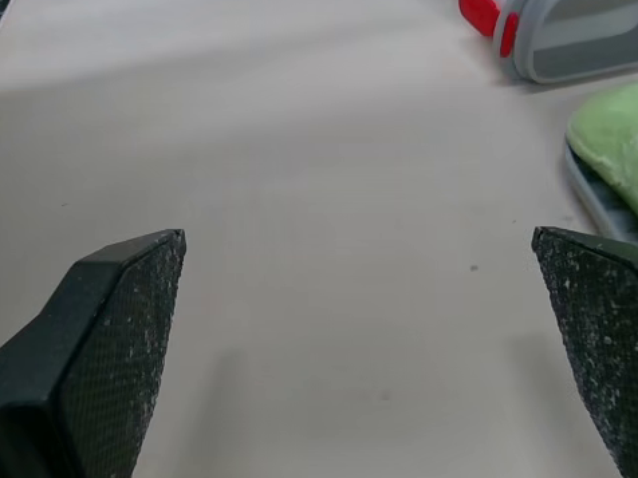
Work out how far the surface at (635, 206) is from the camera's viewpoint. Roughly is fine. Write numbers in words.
Thirteen centimetres.
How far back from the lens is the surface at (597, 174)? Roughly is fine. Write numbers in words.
Fifteen centimetres.
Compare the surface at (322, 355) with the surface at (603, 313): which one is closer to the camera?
The surface at (603, 313).
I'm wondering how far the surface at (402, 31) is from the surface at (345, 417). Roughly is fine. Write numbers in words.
Seventeen centimetres.
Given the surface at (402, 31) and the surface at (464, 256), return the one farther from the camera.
The surface at (402, 31).
